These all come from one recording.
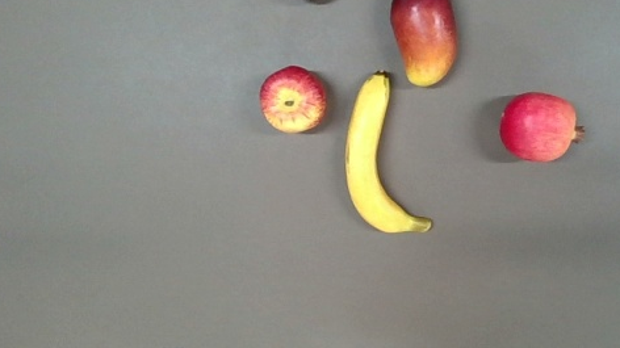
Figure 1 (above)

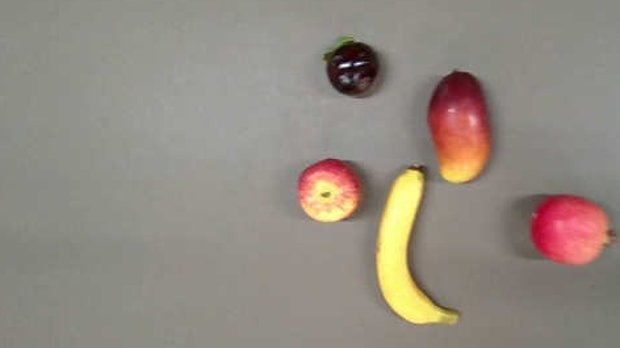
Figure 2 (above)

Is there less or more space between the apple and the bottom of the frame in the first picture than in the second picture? More.
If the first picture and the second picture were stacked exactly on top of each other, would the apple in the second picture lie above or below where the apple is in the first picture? Below.
